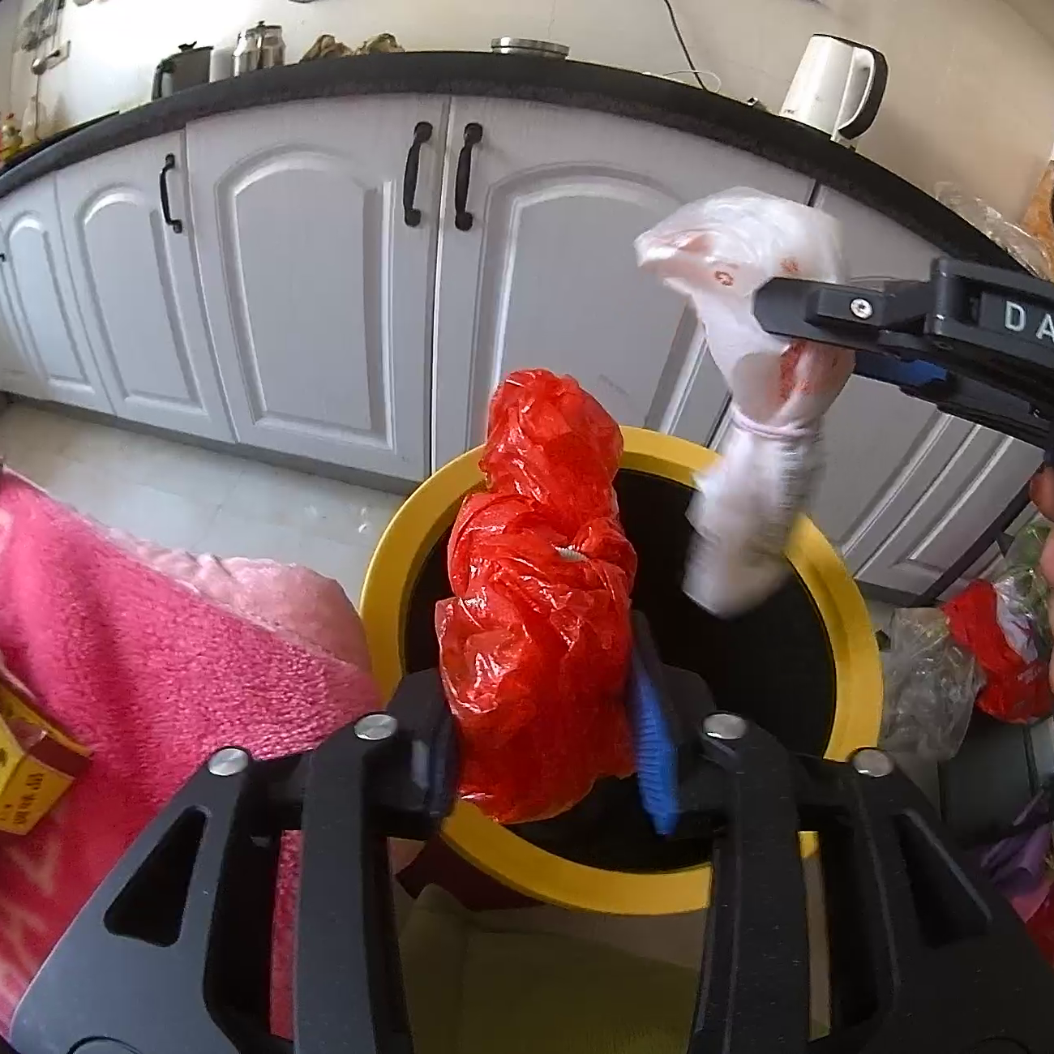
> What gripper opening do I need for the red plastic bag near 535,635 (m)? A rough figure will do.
0.04
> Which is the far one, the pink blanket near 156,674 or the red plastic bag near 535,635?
pink blanket
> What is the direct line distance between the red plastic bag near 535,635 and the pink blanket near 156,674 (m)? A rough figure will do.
0.13
